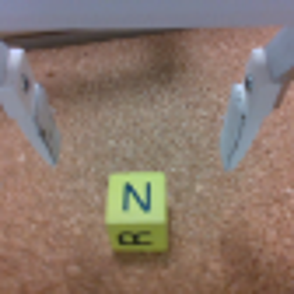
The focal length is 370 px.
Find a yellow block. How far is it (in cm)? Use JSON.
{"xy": [138, 211], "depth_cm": 20.3}
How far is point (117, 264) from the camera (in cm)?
22.0
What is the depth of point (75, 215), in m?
0.243
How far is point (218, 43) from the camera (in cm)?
36.4
